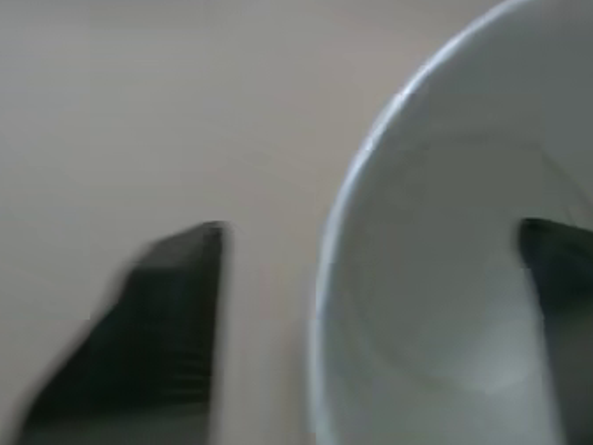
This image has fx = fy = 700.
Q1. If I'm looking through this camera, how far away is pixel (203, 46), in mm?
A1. 145 millimeters

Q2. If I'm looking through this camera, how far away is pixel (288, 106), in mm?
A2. 144 millimeters

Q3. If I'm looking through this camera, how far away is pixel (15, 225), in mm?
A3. 142 millimeters

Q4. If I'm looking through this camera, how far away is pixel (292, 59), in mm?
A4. 145 millimeters

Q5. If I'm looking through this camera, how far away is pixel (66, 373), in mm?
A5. 71 millimeters

